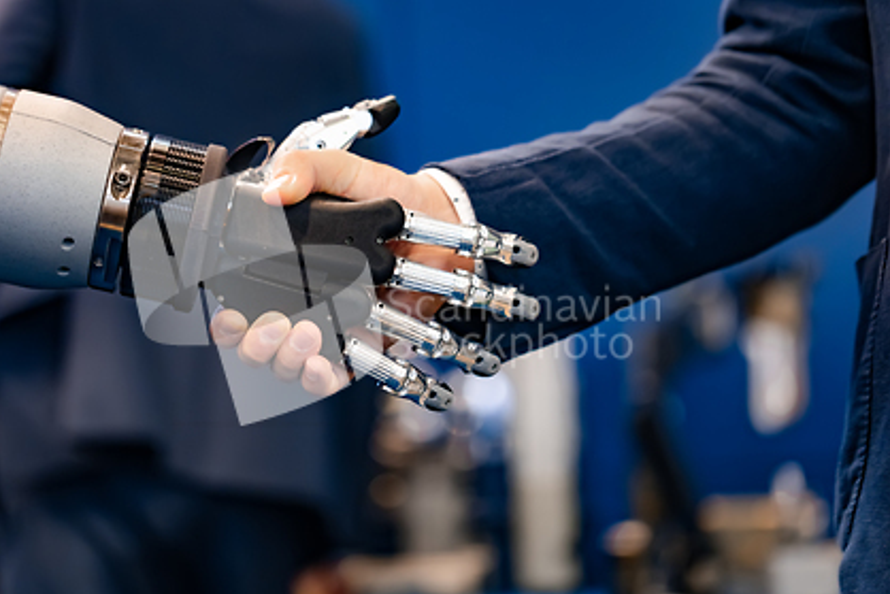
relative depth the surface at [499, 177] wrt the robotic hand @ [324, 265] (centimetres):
11.9
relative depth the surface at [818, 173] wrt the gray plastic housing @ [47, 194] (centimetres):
19.6
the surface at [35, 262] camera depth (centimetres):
72.8
